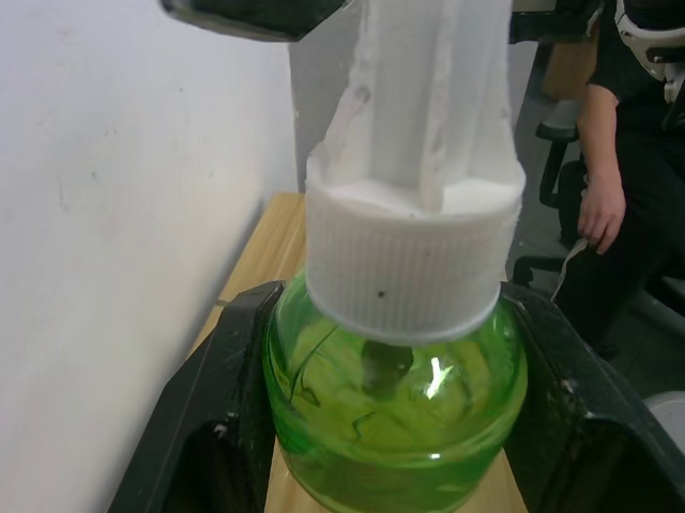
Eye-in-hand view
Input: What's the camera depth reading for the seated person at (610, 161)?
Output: 33.5 in, roughly.
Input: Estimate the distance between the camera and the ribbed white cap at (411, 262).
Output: About 2.1 in from the camera.
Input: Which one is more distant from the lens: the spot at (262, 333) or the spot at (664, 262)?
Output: The spot at (664, 262).
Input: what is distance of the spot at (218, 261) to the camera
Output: Estimated at 19.1 in.
